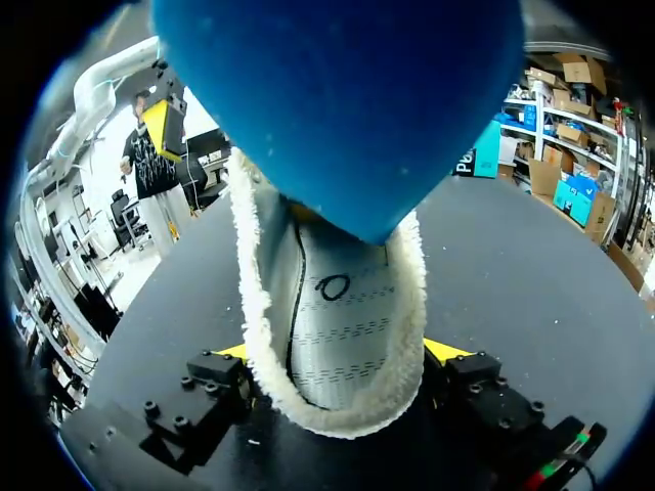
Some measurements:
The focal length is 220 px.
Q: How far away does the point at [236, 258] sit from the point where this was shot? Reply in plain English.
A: Maybe 20.9 centimeters.
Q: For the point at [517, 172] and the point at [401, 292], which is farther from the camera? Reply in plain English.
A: Farther: the point at [517, 172]
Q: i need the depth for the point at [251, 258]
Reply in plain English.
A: I'd say 8.5 centimeters.
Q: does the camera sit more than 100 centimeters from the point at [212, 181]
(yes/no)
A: yes
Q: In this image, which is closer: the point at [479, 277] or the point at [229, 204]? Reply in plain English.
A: It's the point at [479, 277].
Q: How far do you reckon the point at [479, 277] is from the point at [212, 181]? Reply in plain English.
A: Somewhere around 289.5 centimeters.
